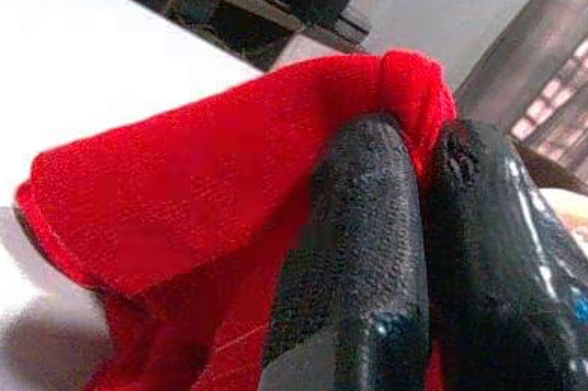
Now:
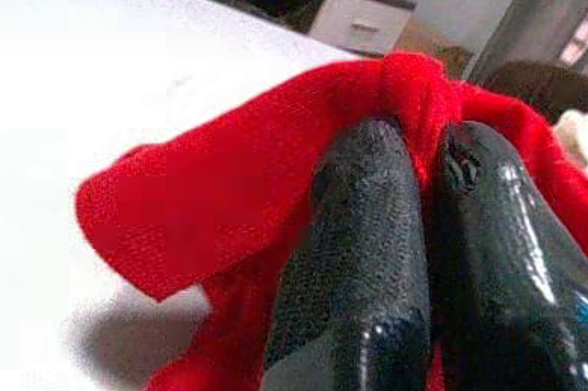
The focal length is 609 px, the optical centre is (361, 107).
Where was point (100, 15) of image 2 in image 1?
[55, 18]
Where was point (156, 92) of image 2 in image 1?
[101, 105]
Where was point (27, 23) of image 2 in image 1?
out of view
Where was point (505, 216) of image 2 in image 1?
on the gripper
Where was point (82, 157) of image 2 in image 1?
[7, 160]
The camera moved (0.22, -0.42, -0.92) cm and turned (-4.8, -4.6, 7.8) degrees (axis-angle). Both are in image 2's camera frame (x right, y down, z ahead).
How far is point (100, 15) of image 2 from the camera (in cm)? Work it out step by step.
Same point in image 1: (55, 18)
Lens distortion: small
Corrected for the turn = (55, 18) rotated by (4.8, 4.6, -7.8) degrees = (98, 8)
Parallax in y = 8 − 15 = -7 px, too small to triangulate
Depth by eye ≈ 46.7 cm
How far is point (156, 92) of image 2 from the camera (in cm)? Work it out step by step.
Same point in image 1: (101, 105)
Lens distortion: small
Corrected for the turn = (101, 105) rotated by (4.8, 4.6, -7.8) degrees = (155, 86)
Parallax in y = 86 − 92 = -6 px, too small to triangulate
Depth by eye ≈ 39.0 cm
